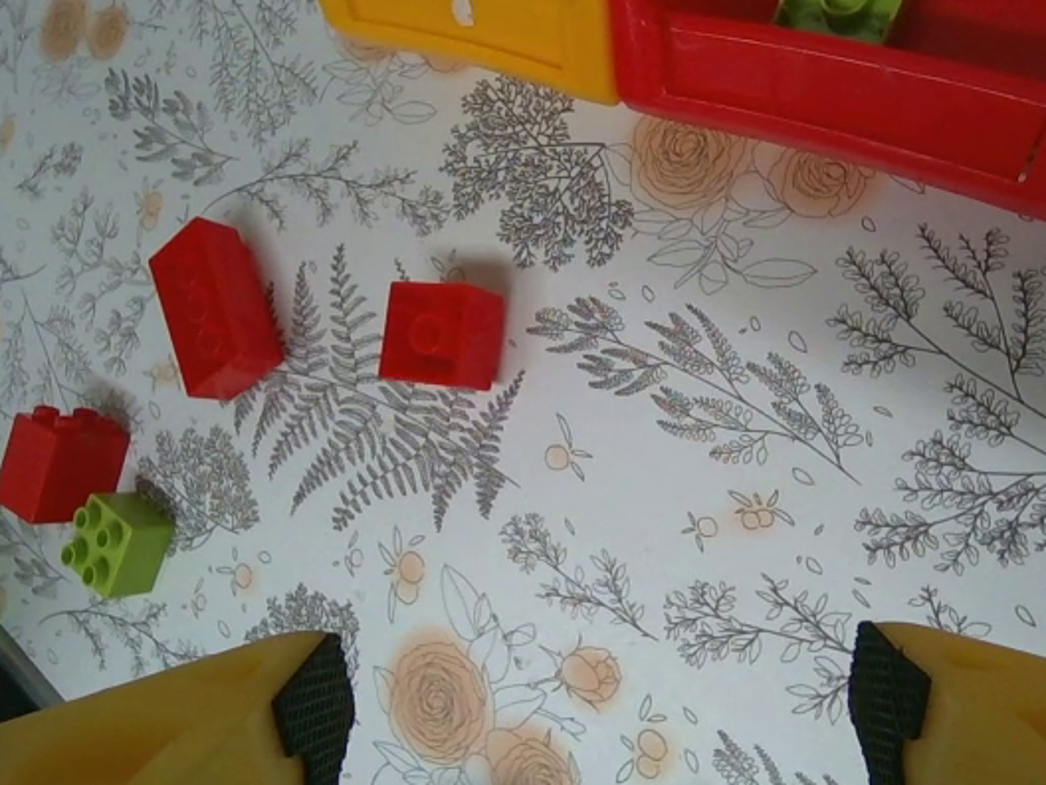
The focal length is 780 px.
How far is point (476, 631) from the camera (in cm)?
24.9
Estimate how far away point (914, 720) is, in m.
0.077
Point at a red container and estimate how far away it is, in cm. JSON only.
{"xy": [902, 62], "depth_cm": 16.6}
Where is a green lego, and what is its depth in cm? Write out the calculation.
Location: (119, 544)
Endpoints: (99, 594), (136, 492)
Size in pixels = √((136 - 99)² + (594 - 492)²) = 109 px
Actual size ≈ 4.2 cm
Depth = focal length × actual size / size in pixels = 780 × 4.2 / 109 = 30.1 cm
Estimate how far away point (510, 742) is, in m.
0.239
